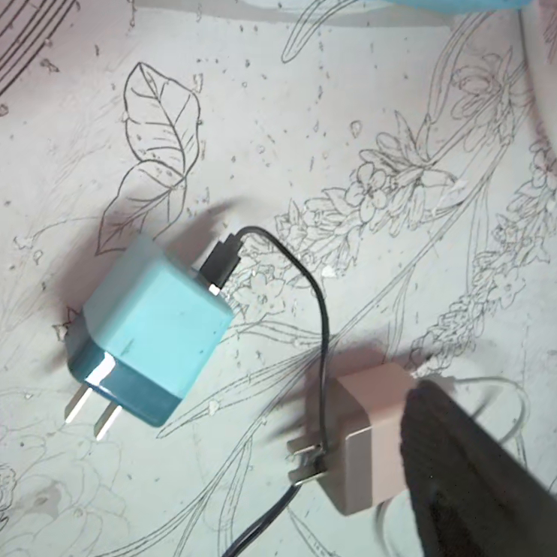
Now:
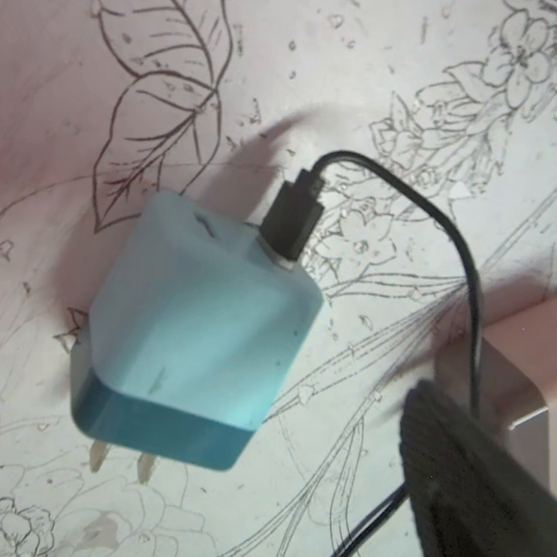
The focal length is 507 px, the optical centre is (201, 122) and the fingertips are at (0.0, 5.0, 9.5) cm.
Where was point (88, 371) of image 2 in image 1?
[83, 337]
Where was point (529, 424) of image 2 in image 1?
[357, 439]
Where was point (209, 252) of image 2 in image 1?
[170, 270]
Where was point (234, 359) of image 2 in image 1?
[177, 345]
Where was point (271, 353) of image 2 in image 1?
[200, 344]
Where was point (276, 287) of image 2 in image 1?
[209, 300]
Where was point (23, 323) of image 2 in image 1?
[35, 311]
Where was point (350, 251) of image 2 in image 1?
[255, 301]
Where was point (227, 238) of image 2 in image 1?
[181, 268]
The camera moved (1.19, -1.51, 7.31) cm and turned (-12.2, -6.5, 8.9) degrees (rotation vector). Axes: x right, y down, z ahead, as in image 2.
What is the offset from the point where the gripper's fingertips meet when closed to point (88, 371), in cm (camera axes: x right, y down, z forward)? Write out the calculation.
In image 1: (83, 337)
Lens distortion: small
Without the rotation = (83, 337) rotated by (12.2, 6.5, -8.9) degrees = (172, 226)
Parallax in y = 226 - 371 = -145 px
Pixels from centre = 226 - 122 = 104 px
Depth = (focal length * move down - pixels from centre * move ahead) / parallax = (507 * (-1.51) - 104 * 7.31) / (-145) = (-765.57 - 760.24) / (-145) = -1525.81 / (-145) = 10.5 cm
Right of the camera ~ -2.4 cm
Down from the camera ~ 4.9 cm
From the fingertips = (right, down, depth) - fingertips = (-2.4, 4.9, 10.5) - (0.0, 5.0, 9.5) = (-2.4, -0.1, 1.0) cm
Would closing now pinch that exact spot? maybe
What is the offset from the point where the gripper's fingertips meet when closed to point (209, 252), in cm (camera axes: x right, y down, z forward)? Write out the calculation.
In image 1: (170, 270)
Lens distortion: small
Without the rotation = (170, 270) rotated by (12.2, 6.5, -8.9) degrees = (242, 157)
Parallax in y = 157 - 252 = -95 px
Pixels from centre = 157 - 122 = 35 px
Depth = (focal length * move down - pixels from centre * move ahead) / parallax = (507 * (-1.51) - 35 * 7.31) / (-95) = (-765.57 - 255.85) / (-95) = -1021.42 / (-95) = 10.8 cm
Right of the camera = (x - centre x) * depth / focal length = (209 - 201) * 10.8 / 507 = 0.2 cm
Down from the camera = (y - centre y) * depth / focal length = (252 - 122) * 10.8 / 507 = 2.8 cm
From the fingertips = (right, down, depth) - fingertips = (0.2, 2.8, 10.8) - (0.0, 5.0, 9.5) = (0.2, -2.2, 1.3) cm
Would closing now pinch that exact spot? no
